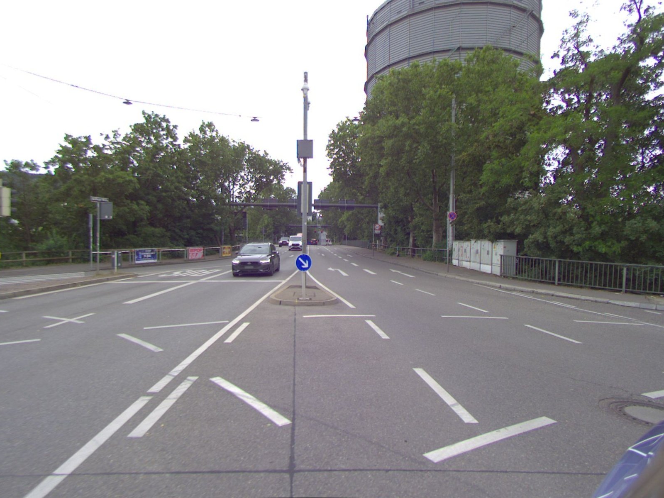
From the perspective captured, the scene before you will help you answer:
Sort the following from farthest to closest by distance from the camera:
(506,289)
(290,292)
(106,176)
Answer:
(106,176) → (506,289) → (290,292)

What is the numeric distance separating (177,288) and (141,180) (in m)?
28.5

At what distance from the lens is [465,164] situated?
22.8 metres

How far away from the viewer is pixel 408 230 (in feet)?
127

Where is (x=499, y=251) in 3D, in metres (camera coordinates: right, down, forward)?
(7.86, 0.12, 19.88)

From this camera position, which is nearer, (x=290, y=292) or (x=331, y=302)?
(x=331, y=302)

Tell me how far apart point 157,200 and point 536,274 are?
94.2 ft

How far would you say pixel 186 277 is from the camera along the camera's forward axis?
16410mm

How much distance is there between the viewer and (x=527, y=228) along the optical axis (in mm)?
18103

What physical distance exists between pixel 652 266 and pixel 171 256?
30735mm

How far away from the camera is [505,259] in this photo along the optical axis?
19.0m

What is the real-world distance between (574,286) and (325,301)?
10.2 meters

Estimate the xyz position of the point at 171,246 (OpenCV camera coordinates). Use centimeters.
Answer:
(-1338, -21, 3356)

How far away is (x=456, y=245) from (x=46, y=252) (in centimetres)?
2557

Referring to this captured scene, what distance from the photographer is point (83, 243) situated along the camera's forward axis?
26905 mm

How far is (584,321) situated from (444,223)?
72.9ft

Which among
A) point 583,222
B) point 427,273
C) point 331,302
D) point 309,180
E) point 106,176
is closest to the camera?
point 331,302

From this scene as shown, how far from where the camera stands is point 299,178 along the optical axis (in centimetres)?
1258

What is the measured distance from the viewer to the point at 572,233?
60.6 ft

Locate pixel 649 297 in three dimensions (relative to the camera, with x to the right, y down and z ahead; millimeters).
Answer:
(9752, 1442, 13246)

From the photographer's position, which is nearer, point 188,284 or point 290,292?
point 290,292

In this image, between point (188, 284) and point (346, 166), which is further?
point (346, 166)

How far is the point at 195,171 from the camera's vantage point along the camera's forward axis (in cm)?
3869
